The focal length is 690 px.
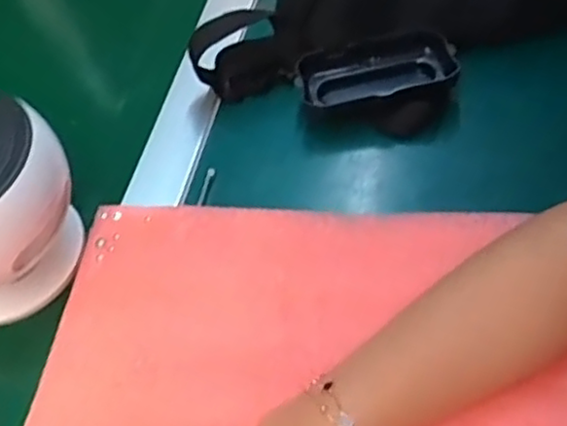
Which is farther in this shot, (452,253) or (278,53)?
(278,53)

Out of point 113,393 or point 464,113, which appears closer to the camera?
point 113,393

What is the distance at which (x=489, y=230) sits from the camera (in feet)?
1.36

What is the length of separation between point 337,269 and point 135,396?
13.1 cm

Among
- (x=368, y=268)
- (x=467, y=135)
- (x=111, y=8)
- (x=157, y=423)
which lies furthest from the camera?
(x=111, y=8)

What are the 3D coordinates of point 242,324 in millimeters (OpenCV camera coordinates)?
(-23, 63, 399)

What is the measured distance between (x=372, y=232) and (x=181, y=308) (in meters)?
0.12

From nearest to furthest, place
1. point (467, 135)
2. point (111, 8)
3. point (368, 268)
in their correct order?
point (368, 268)
point (467, 135)
point (111, 8)

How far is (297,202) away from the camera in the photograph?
468mm

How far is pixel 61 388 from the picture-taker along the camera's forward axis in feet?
1.28

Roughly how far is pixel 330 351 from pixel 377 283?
0.05 m

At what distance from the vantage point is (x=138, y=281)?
417 mm

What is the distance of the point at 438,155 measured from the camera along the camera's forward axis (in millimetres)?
473

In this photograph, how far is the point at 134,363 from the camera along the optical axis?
39.1 centimetres

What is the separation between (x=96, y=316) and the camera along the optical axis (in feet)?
1.34

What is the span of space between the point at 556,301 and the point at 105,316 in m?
0.25

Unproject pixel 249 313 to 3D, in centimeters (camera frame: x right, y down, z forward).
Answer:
(-1.9, 5.7, 40.3)

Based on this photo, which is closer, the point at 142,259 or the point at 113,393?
the point at 113,393

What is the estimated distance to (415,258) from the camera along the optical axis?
41.1 cm

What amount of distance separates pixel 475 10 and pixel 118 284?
30.6 centimetres

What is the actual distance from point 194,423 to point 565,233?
0.707ft

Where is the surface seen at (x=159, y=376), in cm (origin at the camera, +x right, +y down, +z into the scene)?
(-6.6, 8.8, 38.5)

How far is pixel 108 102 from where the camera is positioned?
1.37 m
